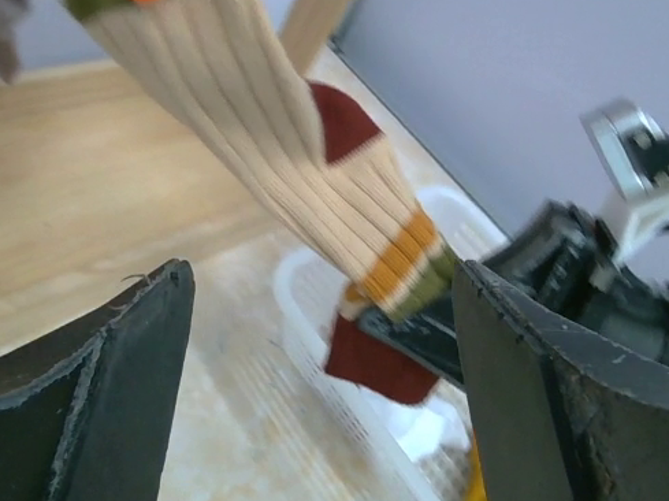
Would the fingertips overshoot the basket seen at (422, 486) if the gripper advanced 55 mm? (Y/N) Y
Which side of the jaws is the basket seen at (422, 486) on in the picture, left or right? right
